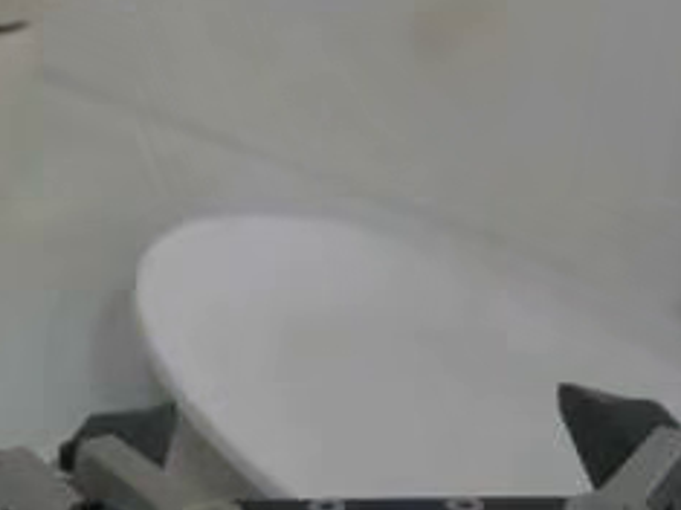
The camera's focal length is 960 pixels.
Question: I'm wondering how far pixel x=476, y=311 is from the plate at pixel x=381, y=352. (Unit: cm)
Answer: approximately 9.3 cm

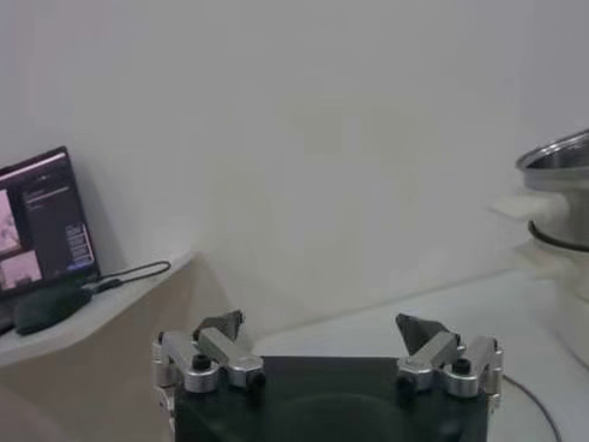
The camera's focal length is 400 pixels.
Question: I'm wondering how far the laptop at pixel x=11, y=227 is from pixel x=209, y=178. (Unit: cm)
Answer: approximately 40.8 cm

